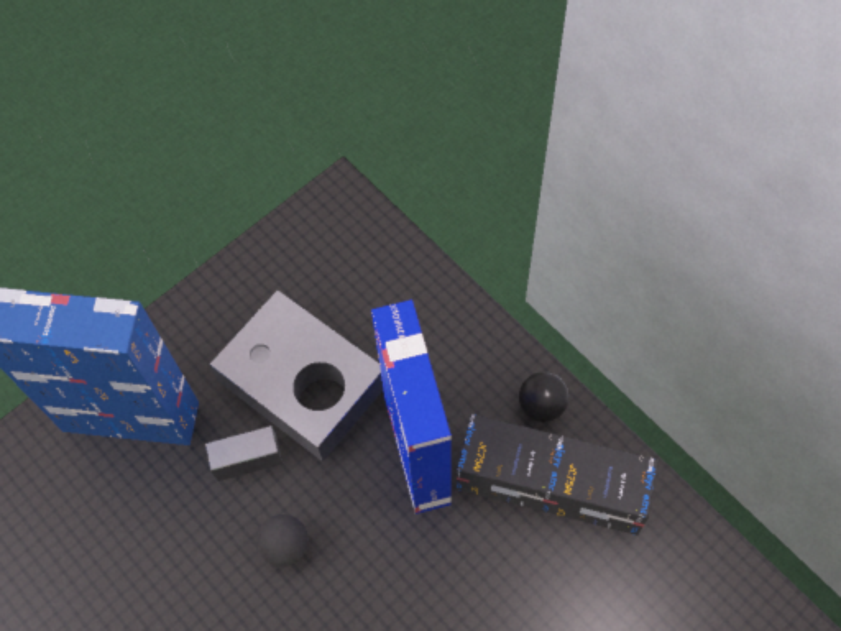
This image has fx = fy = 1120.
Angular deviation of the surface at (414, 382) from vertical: 90 deg
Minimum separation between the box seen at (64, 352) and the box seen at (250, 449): 22 millimeters
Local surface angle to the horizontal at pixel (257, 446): 1 deg
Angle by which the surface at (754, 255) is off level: 90 deg
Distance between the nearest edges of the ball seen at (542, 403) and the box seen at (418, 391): 79 millimeters
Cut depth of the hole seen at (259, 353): 6 millimeters
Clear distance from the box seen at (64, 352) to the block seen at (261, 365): 25 millimeters
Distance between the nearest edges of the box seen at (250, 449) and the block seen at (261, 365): 8 millimeters
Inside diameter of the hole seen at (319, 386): 45 millimeters
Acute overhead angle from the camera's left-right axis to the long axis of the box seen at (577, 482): 15 deg
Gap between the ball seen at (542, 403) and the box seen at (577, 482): 21 millimeters
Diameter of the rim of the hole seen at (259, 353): 18 millimeters
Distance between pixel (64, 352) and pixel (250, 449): 196 millimeters
